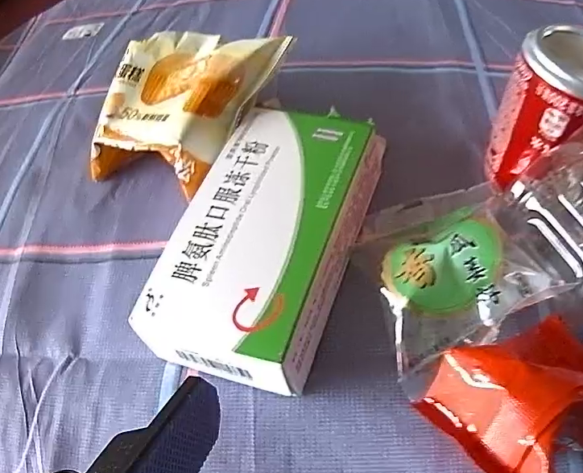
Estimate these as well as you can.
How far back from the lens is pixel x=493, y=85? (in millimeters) 321 millimeters.
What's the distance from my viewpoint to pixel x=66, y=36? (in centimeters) 46.7 centimeters.
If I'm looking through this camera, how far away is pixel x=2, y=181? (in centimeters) 33.1 centimeters.
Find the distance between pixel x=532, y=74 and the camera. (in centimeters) 18.8 centimeters.
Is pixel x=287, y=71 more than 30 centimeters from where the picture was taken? Yes.
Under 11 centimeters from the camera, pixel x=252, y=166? No.
